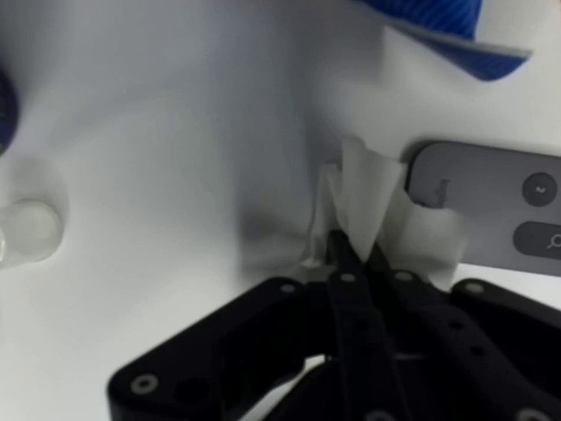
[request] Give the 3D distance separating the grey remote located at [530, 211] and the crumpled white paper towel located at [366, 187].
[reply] 6.5cm
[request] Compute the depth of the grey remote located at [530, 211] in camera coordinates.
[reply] 16.8cm
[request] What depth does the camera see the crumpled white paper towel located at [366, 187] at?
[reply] 16.2cm
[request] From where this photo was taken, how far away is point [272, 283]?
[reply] 12.0cm
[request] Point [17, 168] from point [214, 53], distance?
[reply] 9.2cm
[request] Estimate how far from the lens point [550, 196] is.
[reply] 16.7cm
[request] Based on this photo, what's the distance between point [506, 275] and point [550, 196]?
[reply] 3.5cm
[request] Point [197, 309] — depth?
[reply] 17.8cm
